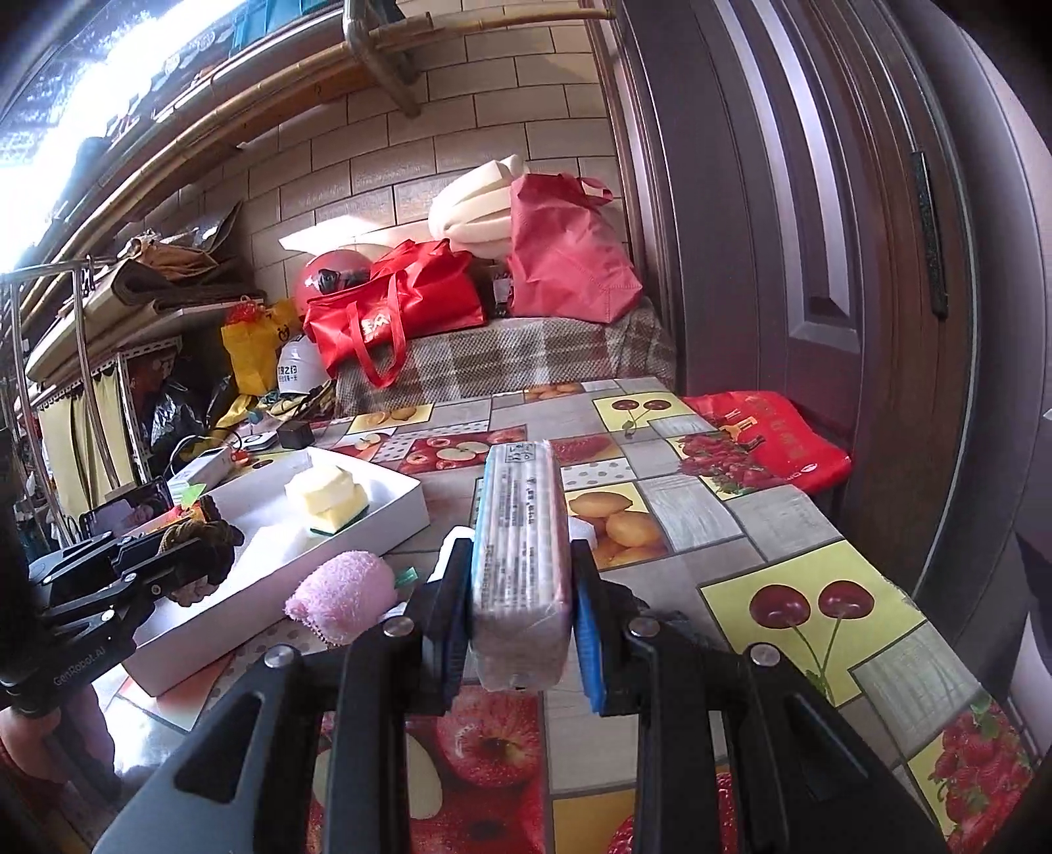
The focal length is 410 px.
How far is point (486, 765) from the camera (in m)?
0.143
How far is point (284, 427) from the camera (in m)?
0.652
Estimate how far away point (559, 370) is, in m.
0.796
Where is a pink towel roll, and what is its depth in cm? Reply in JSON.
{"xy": [342, 594], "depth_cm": 21.7}
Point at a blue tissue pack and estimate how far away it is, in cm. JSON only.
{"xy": [519, 559], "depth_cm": 10.4}
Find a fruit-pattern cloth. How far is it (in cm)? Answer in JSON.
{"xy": [776, 525], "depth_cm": 26.2}
